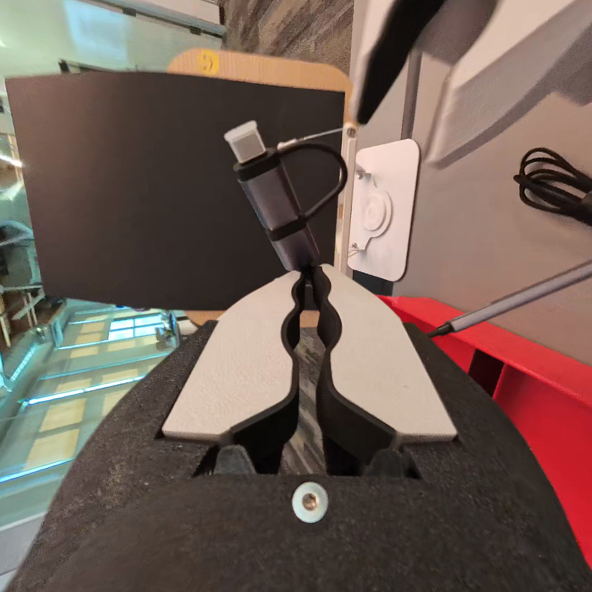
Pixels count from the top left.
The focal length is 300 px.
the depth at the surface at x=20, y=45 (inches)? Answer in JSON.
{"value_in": 136}
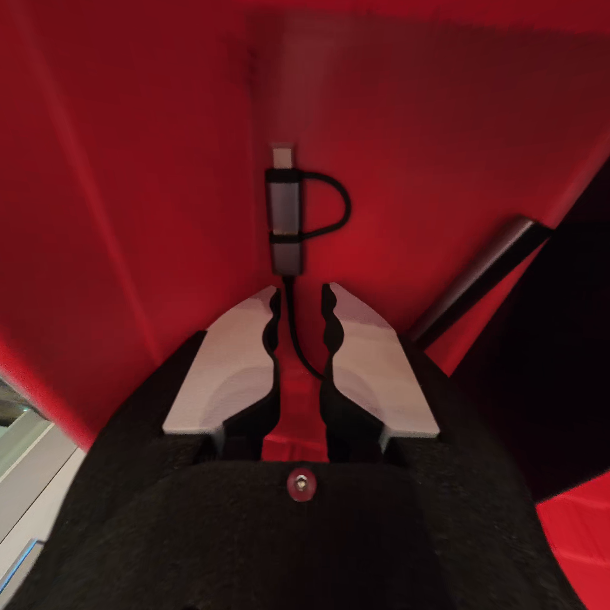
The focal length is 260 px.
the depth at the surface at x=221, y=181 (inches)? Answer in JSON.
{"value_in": 4}
